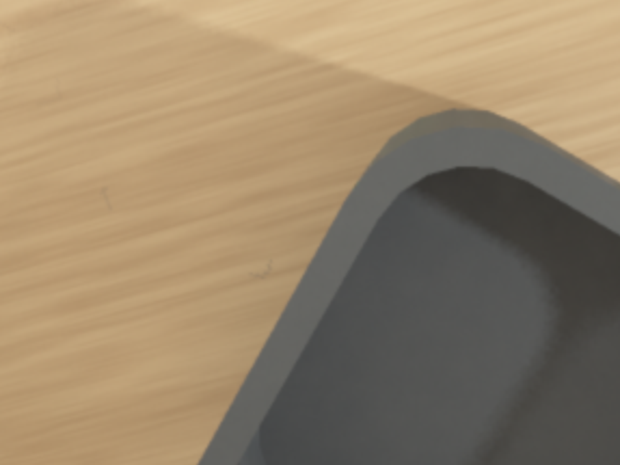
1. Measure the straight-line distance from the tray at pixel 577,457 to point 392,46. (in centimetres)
approximately 10.4 cm
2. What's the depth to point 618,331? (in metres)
approximately 0.165 m
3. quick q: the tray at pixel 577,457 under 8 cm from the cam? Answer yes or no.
no
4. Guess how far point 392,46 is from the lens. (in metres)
approximately 0.163 m
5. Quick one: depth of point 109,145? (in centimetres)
approximately 17.9 cm
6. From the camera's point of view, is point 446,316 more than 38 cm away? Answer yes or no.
no
